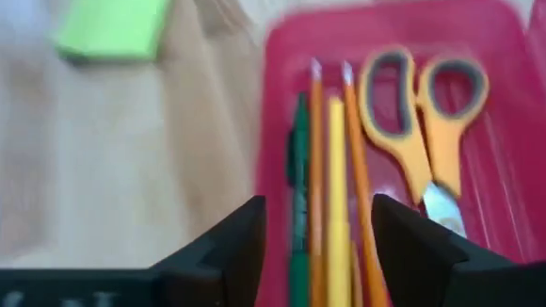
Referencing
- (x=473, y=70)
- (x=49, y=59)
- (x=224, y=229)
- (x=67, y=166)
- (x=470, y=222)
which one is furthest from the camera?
(x=49, y=59)

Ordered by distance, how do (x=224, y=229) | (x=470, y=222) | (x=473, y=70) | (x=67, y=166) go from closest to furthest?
(x=224, y=229)
(x=470, y=222)
(x=473, y=70)
(x=67, y=166)

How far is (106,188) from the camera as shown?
0.19 metres

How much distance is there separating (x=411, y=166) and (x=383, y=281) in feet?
0.20

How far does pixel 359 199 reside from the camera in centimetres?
16.0

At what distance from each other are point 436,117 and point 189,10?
20.2 cm

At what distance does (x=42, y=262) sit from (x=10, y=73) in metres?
0.16

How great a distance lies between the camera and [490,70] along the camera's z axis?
0.18 m

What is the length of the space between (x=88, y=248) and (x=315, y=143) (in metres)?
0.14

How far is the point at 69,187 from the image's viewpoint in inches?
7.65

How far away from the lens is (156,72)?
0.738ft

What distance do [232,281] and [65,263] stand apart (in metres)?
0.16

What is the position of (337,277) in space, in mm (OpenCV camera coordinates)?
(30, 57, 138)

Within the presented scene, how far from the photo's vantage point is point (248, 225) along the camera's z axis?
0.08 meters

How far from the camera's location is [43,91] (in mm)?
232

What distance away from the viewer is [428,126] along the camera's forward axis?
0.532 feet

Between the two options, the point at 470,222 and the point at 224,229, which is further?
the point at 470,222

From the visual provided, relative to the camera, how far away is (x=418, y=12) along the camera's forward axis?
0.19 m

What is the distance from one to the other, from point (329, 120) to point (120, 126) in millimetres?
138

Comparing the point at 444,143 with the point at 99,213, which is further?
the point at 99,213

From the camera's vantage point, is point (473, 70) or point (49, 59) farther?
point (49, 59)

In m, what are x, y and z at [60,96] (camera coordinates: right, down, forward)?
(-0.154, -0.041, 0.228)

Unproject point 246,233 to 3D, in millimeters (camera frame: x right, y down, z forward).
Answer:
(-6, 20, 75)
